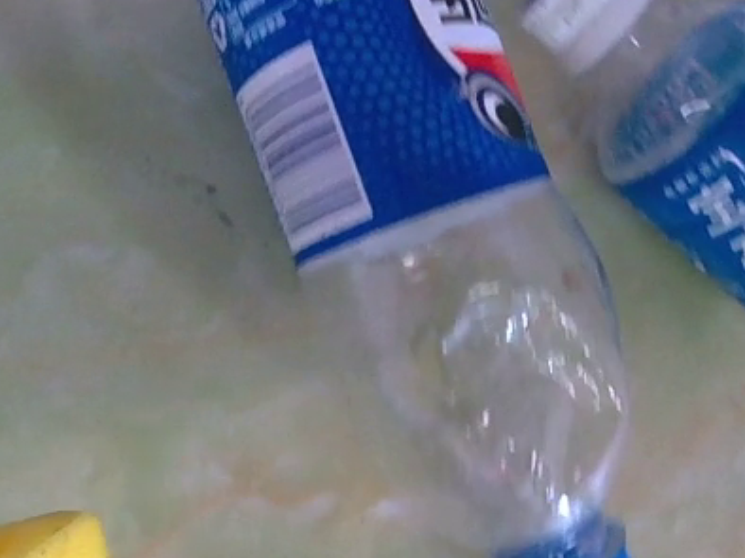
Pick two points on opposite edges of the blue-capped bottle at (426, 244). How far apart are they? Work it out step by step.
Physical size ≈ 5.1 cm
Edge pixels: (312, 293), (555, 191)
Size in the image = √((555 - 312)² + (293 - 191)²) = 264 px
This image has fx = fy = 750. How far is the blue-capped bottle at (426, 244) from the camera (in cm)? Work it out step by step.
Depth = focal length · physical size / size in the image = 750 · 5.1 / 264 = 14.5 cm
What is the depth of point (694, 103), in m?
0.170
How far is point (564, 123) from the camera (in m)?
0.213
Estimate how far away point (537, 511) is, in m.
0.149
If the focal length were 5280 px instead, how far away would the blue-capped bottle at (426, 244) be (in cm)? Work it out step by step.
Depth = focal length · physical size / size in the image = 5280 · 5.1 / 264 = 102.0 cm
